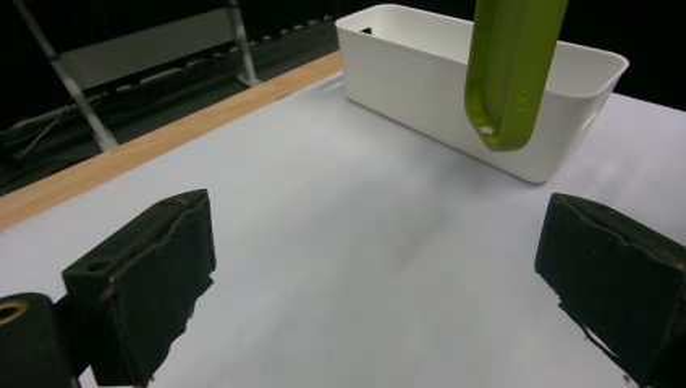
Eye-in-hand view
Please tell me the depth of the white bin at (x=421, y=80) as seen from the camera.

approx. 13.6 inches

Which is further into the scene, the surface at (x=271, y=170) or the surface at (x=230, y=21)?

the surface at (x=230, y=21)

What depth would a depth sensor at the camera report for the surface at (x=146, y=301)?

approx. 2.6 inches

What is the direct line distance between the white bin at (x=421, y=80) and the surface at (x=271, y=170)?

approx. 6.9 inches

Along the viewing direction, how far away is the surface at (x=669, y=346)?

approx. 2.4 inches

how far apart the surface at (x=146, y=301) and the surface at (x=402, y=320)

approx. 7.9 inches

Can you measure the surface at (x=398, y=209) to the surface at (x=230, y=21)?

approx. 66.2 inches

